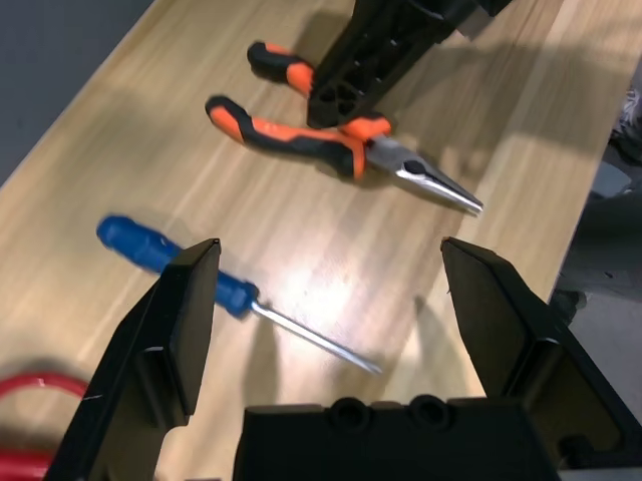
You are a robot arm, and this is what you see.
Am I right that point column 309, row 181 is closer to the camera than the screwdriver located at column 143, row 245, or not? Write 1 for yes and 0 for no.
0
distance camera point column 161, row 97
In mm, please.
263 millimetres.
Point column 286, row 110 is how far from the camera (mm)?
252 millimetres.
Please report the distance between the lens and point column 133, row 266. In mm, please.
231 millimetres.
Could you estimate how far point column 270, row 216 is from the camera (mm)?
235 millimetres.
What depth does the camera see point column 309, row 26 at (mm)?
267 millimetres.
